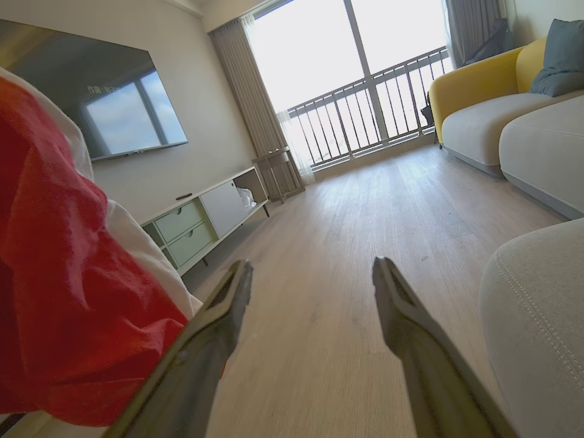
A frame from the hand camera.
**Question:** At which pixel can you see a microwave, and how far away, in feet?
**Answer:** There isn't a microwave in this view.

**Question:** Locate the floor and estimate the distance from the camera (feet).
**Answer:** 347,231, 5.7 ft

**Question:** Depth-wise, how much farther is pixel 204,166 than pixel 137,204? Reply in plain English.
**Answer:** The gap is 2.3 ft.

